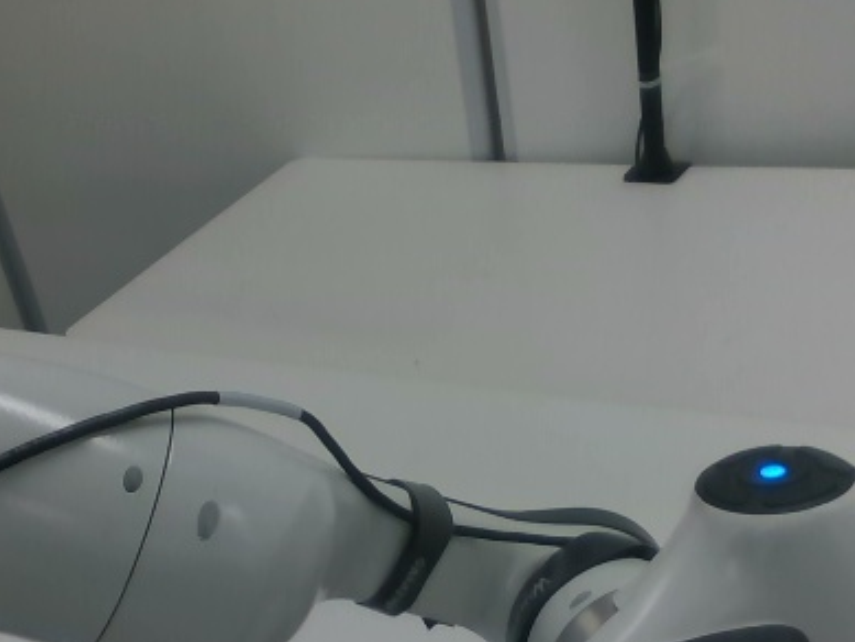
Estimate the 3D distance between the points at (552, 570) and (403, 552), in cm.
7.5
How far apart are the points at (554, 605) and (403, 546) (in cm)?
7.7
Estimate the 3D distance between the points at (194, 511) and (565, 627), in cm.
20.9
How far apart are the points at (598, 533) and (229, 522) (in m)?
0.244
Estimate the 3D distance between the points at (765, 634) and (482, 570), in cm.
14.8
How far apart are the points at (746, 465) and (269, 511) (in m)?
0.232
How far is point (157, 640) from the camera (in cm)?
50.0
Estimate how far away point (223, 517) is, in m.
0.495
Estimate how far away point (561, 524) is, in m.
0.683
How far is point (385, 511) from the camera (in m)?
0.630
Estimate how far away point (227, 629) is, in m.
0.505
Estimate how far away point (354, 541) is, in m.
0.618
